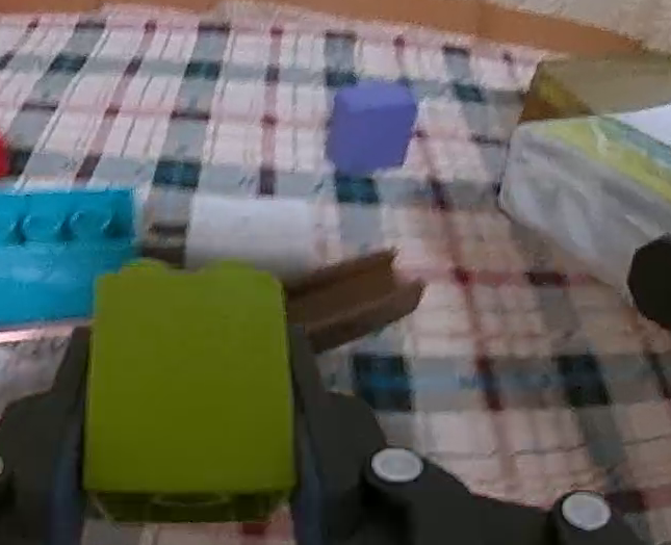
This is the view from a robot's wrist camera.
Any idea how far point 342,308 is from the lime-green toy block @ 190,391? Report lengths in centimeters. Best guess: 13.6 cm.
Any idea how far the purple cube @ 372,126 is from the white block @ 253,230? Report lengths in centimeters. Best guess: 9.3 cm.
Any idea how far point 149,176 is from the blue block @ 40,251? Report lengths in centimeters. Best guess: 10.6 cm.
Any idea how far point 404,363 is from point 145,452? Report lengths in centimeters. Best guess: 15.2 cm.
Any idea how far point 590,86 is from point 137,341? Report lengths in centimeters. Best guess: 34.9 cm.
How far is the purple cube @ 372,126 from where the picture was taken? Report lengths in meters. It's roughly 0.295 m from the lens.
